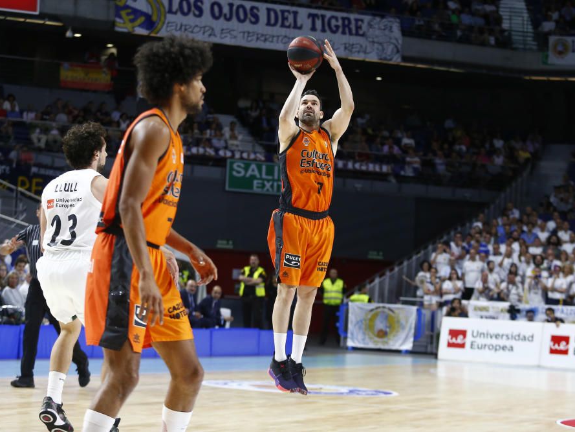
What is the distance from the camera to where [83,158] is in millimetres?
6224

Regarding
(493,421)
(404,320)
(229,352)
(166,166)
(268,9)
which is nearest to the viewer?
(166,166)

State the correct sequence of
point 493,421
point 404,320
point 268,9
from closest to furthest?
point 493,421 < point 404,320 < point 268,9

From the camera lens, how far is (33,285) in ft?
31.3

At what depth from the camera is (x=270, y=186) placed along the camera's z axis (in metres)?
24.9

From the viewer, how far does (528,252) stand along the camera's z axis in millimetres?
21337

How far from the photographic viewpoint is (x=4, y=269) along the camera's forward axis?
49.3ft

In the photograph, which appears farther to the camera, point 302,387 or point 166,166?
point 302,387

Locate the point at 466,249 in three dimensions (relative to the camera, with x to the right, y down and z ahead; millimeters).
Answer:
(4682, 862, 22776)

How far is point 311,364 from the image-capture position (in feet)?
51.7

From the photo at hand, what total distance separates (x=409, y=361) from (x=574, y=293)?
4552 millimetres

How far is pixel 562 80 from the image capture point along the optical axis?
29.7 m

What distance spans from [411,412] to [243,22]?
58.0 feet

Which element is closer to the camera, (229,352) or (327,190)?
(327,190)

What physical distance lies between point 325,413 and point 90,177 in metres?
3.73

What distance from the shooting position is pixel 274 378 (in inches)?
291

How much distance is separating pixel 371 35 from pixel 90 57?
8.64 meters

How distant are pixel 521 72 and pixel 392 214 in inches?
255

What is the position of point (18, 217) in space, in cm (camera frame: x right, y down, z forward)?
(-565, 3, 1832)

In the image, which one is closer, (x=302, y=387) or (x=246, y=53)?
(x=302, y=387)

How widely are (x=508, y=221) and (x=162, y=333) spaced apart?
805 inches

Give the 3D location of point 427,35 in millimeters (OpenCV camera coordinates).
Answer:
(4325, -5586, 26980)

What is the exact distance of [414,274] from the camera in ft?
77.8
